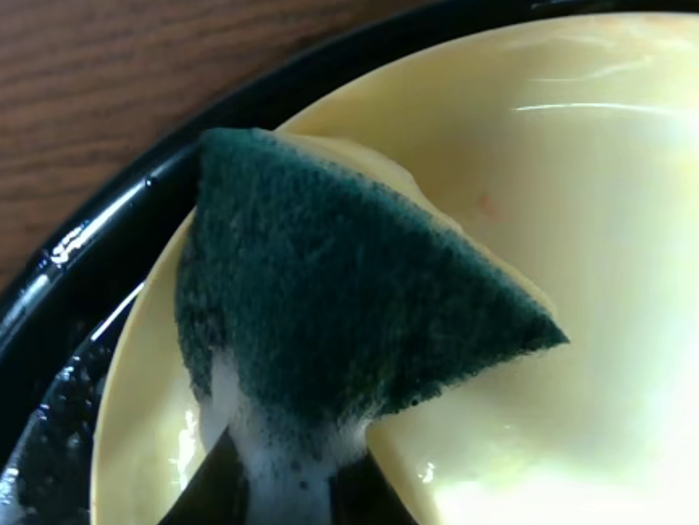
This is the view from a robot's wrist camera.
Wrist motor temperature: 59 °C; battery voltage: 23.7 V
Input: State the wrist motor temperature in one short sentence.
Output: The wrist motor temperature is 59 °C.
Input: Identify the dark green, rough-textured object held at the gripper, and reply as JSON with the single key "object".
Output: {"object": "sponge"}
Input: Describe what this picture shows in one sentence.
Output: A gripper holds a soapy, dark green scouring sponge against a pale yellow dish, which sits on a larger black dish on a wooden surface.
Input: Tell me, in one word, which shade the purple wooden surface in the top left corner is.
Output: Brown
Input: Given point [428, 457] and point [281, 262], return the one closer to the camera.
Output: point [281, 262]
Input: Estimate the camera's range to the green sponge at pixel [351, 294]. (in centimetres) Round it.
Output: around 8 centimeters
